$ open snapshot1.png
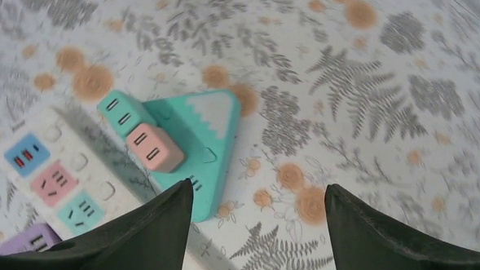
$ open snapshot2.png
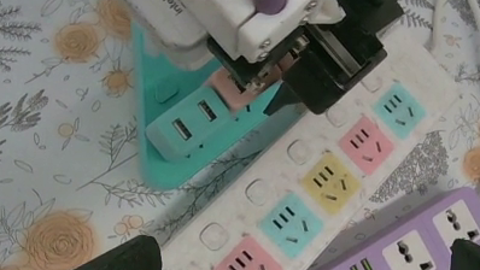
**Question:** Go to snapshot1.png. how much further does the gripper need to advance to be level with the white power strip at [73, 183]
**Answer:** Around 95 mm to go.

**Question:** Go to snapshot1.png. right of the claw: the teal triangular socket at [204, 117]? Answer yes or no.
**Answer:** No.

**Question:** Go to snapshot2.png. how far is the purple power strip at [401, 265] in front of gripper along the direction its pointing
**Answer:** Something like 96 mm.

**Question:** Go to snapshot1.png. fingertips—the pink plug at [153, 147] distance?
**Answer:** roughly 159 mm

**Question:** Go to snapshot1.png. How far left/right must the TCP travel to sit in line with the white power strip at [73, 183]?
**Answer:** It comes to 186 mm to the left.

